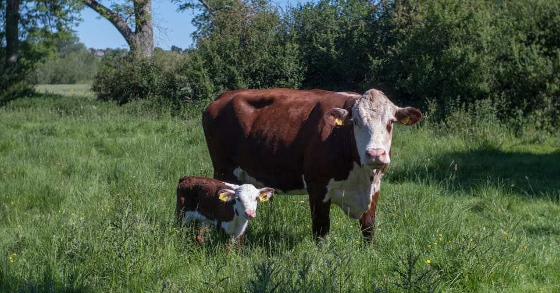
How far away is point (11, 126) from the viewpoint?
47.6 ft

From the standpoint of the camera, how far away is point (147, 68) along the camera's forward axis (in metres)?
19.9

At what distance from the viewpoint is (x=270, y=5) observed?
20639 mm

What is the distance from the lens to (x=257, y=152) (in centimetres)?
645

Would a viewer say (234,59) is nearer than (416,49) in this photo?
No

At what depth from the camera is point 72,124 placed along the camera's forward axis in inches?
571

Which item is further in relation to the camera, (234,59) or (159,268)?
(234,59)

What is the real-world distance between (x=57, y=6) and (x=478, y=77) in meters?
16.4

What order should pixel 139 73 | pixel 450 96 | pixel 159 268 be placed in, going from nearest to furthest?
pixel 159 268 < pixel 450 96 < pixel 139 73

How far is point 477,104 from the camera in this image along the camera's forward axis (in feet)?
41.7

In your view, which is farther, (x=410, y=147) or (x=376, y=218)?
(x=410, y=147)

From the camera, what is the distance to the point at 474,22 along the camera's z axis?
14.1 meters

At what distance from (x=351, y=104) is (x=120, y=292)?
2665 mm

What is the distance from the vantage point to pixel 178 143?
11.2m

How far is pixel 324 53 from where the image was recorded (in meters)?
17.9

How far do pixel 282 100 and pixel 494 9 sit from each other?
1094 centimetres

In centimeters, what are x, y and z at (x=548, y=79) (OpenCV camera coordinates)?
(601, -150, 1272)

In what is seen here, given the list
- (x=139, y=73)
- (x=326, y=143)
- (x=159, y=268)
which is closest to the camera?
(x=159, y=268)

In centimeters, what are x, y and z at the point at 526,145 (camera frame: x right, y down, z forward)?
(478, -2, 1103)

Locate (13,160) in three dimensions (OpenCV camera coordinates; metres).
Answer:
(-4.40, 0.23, 9.54)

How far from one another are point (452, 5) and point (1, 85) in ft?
58.4

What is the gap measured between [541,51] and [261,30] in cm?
888

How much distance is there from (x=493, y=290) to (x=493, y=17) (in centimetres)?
1132
